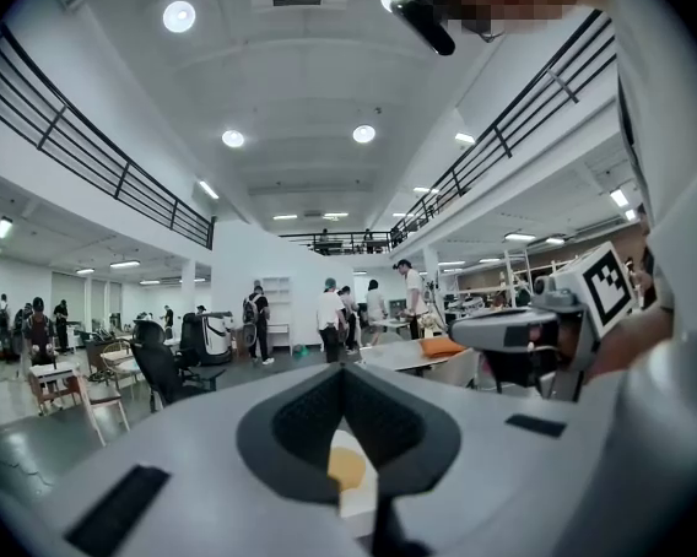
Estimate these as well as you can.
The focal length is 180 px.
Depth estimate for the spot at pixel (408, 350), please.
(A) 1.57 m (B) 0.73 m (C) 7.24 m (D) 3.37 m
(A) 1.57 m
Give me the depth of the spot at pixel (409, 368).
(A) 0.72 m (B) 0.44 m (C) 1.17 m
(C) 1.17 m
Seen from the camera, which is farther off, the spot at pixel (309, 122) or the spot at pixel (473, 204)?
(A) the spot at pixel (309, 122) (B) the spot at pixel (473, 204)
(A) the spot at pixel (309, 122)
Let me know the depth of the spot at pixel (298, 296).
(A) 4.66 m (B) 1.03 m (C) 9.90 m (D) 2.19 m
(A) 4.66 m
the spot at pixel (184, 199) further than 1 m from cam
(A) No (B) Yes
(B) Yes
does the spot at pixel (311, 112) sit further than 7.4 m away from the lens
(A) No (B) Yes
(A) No
